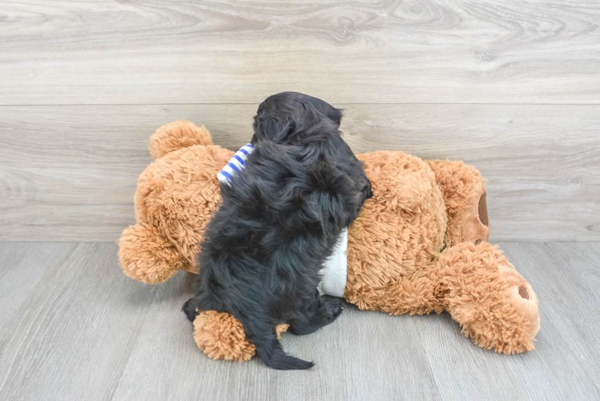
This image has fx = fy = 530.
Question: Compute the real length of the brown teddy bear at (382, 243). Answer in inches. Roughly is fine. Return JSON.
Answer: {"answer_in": 19}

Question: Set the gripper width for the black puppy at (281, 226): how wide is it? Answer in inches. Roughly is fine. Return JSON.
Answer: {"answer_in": 5}

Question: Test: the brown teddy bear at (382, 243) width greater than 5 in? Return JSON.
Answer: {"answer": true}

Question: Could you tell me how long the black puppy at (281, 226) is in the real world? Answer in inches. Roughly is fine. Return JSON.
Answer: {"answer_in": 11}

